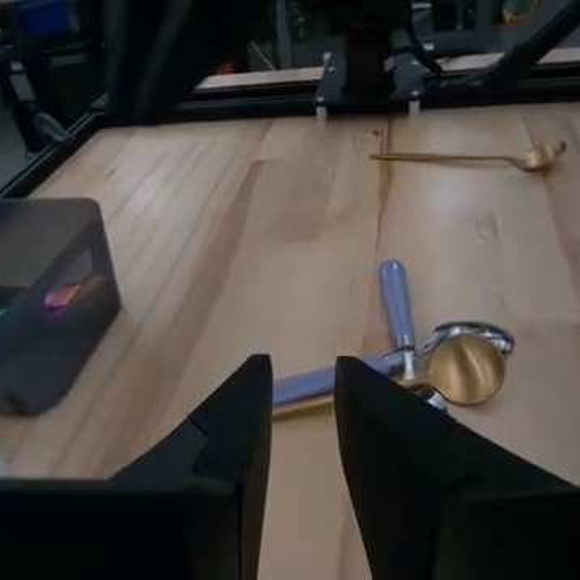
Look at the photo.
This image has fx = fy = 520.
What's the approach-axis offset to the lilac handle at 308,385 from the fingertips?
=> 17.8 cm
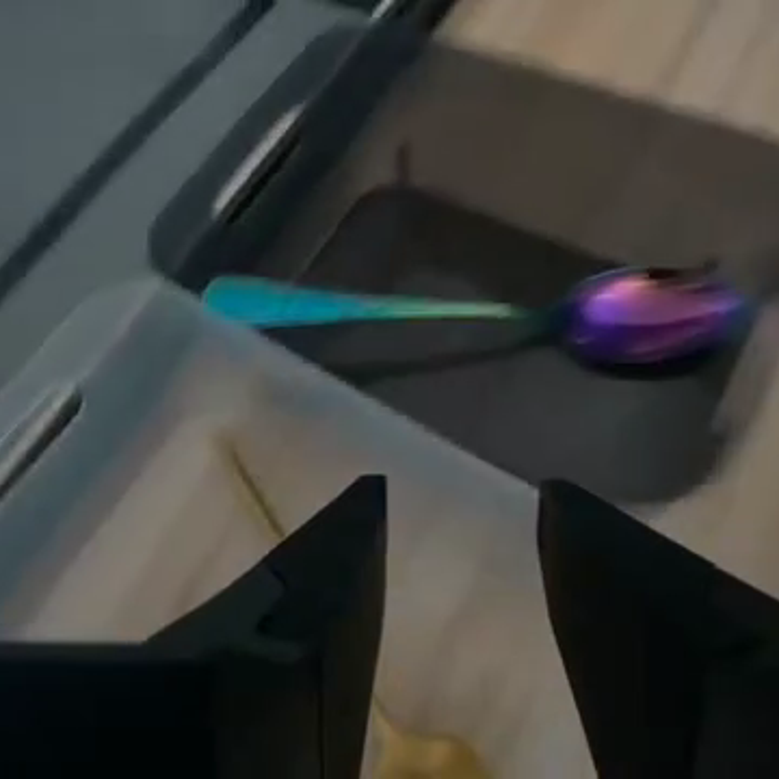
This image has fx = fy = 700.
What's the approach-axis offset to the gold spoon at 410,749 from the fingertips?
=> 7.6 cm
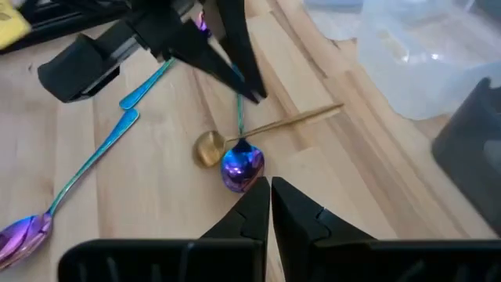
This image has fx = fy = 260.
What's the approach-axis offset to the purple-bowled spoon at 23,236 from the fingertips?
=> 8.6 cm
